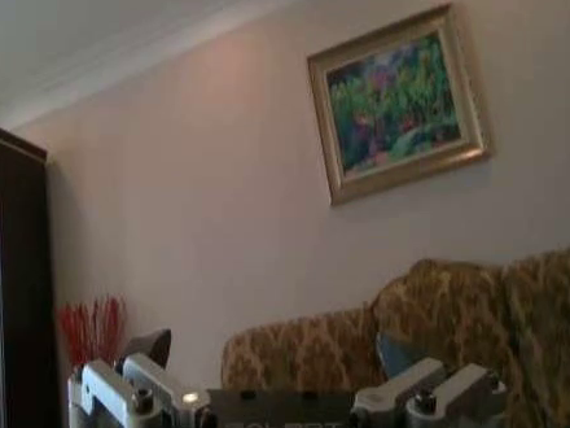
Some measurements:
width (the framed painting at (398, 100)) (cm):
81.9
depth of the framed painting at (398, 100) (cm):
224.6
